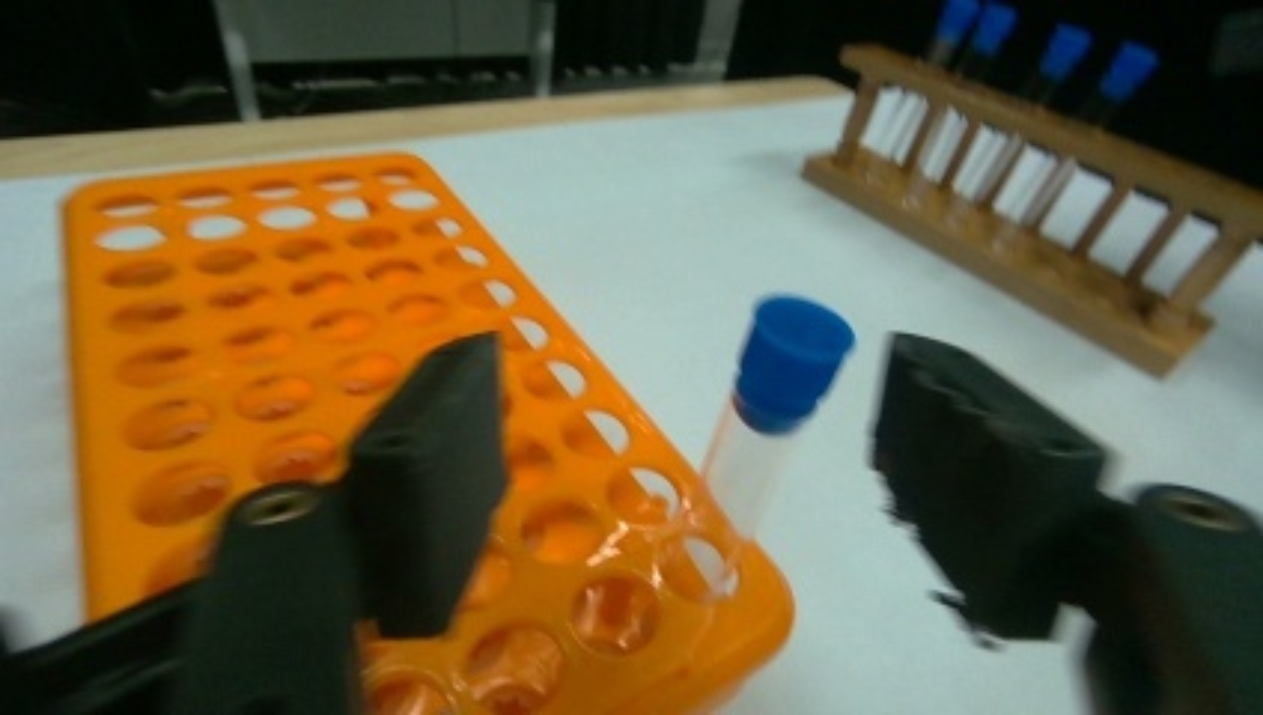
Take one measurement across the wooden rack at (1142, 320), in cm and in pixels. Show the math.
True size ≈ 21.5 cm
Edges: (843, 131), (1214, 286)
Size in pixels = √((1214 - 843)² + (286 - 131)²) = 402 px
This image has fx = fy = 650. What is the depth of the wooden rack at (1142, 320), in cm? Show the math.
Distance from the camera = focal length · true size / size in pixels = 650 · 21.5 / 402 = 34.8 cm
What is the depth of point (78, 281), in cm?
18.3
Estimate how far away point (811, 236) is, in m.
0.38
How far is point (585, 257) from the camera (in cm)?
32.5
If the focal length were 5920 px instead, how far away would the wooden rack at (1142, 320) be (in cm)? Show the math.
Distance from the camera = focal length · true size / size in pixels = 5920 · 21.5 / 402 = 316.6 cm
